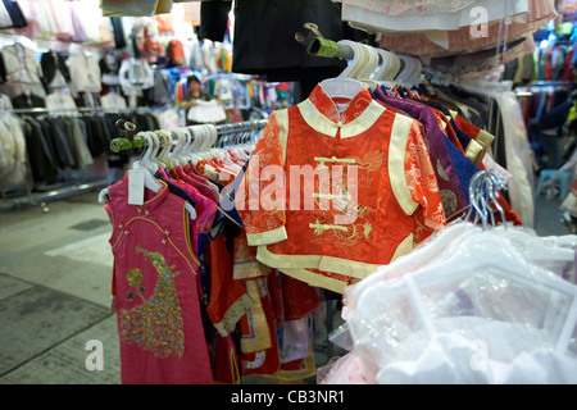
Q1. Depth estimate for the pink child dress at (157, 290), please. Report lengths in meters. Digits only.
A1. 1.08

Q2. What distance separates the spot at (401, 133) from the camera, in meters? Digits only.
A2. 0.88

Q3. Length of the straight line joining the pink child dress at (157, 290) and the spot at (401, 133), in meters? Digits only.
A3. 0.64

Q4. How far off is the spot at (390, 332) from whoever took this picture, in meters? Digits only.
A4. 0.56

Q5. how far away is the spot at (149, 262) from the camera in this shot
Report lengths in meters. Digits only.
A5. 1.06

Q6. Quick one: depth of the spot at (242, 210), in meters? Digits only.
A6. 0.98

Q7. Find the real distance, not the image one, between the spot at (149, 262) and the spot at (390, 332). Report lengths in meters. Digits only.
A7. 0.67

